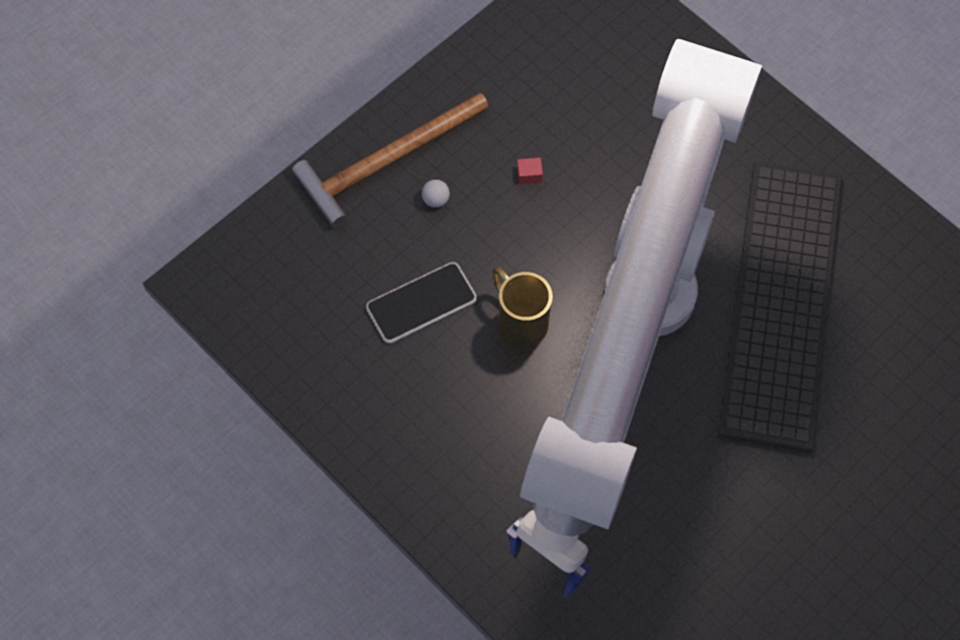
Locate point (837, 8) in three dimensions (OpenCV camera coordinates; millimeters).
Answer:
(717, -625, 3258)

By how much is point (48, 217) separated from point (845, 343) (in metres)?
1.547

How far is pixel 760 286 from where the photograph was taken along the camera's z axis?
2306 mm

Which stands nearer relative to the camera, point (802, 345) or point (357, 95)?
point (802, 345)

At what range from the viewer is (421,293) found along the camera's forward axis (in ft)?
7.571

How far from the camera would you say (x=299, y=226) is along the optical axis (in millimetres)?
2360

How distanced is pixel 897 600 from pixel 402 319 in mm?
771

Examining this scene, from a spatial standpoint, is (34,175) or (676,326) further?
(34,175)

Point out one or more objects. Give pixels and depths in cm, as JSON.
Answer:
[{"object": "mug", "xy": [523, 307], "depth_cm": 230.4}, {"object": "block", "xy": [529, 171], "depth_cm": 237.2}]

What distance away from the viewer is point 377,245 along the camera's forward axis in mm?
2348

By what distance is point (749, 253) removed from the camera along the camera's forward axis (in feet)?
7.635

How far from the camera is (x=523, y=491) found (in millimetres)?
1839

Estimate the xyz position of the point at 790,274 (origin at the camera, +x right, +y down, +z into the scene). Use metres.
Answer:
(0.442, -0.065, 2.314)

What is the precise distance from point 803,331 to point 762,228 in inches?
6.65

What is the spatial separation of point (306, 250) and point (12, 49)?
1.177 m

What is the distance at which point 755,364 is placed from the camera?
2256 millimetres

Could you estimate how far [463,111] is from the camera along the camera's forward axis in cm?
241.4
